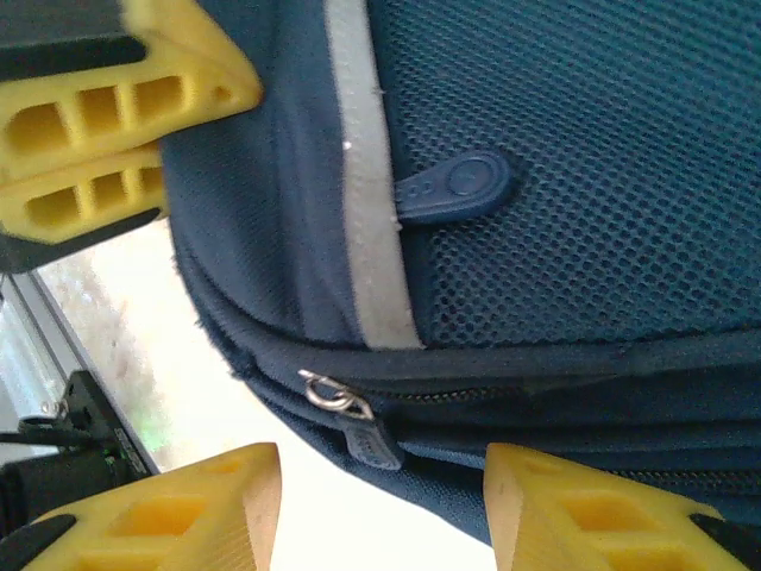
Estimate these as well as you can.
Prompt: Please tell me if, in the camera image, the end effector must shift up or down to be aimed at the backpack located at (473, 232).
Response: up

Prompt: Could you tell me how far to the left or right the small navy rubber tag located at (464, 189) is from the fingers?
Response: right 1.6 cm

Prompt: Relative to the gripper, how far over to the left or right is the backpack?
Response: right 1.8 cm

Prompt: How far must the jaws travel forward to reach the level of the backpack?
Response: approx. 1.9 cm

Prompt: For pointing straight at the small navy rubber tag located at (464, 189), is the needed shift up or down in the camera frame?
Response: up

